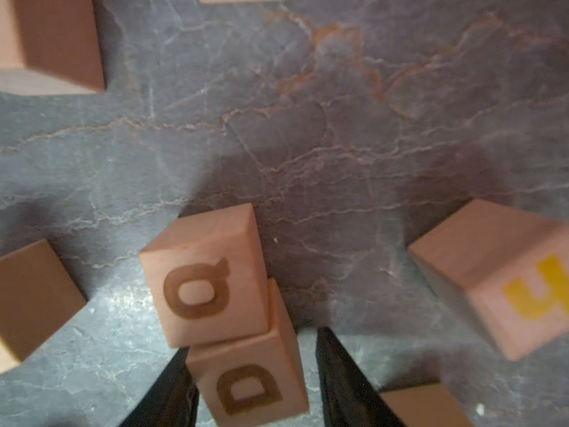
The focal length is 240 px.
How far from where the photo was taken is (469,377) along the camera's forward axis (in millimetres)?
117

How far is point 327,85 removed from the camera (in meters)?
0.081

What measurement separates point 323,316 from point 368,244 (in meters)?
0.034

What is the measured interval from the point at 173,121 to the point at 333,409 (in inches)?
4.18

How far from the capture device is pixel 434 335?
0.360 ft

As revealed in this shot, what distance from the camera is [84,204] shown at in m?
0.082

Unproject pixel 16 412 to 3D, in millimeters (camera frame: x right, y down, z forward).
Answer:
(-129, 90, 102)

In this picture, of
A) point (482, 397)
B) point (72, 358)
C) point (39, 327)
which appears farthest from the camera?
point (482, 397)

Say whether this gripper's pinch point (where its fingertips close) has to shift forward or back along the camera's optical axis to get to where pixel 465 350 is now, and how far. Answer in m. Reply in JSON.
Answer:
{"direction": "forward", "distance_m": 0.017}

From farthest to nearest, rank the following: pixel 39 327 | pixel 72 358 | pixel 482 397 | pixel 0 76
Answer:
pixel 482 397 → pixel 72 358 → pixel 39 327 → pixel 0 76

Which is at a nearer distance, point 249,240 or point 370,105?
point 249,240

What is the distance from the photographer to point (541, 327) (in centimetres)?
7.5

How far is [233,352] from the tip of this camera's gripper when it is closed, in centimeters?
3.0

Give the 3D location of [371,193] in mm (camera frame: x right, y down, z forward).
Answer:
(31, -7, 92)

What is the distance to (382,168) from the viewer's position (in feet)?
0.295

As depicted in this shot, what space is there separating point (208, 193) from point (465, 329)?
118 millimetres

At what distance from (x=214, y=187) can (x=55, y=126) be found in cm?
5.9

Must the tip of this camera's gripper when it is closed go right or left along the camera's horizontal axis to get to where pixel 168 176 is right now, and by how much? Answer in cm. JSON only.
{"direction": "left", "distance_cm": 3.2}

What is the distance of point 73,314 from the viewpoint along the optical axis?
0.275 ft

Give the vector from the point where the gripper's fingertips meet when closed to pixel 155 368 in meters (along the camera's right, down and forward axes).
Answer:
(-0.048, 0.016, 0.007)

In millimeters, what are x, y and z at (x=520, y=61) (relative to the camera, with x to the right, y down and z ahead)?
(75, -46, 85)

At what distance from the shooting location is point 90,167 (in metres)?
0.079

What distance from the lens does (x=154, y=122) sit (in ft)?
0.256

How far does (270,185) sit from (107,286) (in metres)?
0.077

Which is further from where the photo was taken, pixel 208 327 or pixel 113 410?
pixel 113 410

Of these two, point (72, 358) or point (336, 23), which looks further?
point (72, 358)

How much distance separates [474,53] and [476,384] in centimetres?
12.6
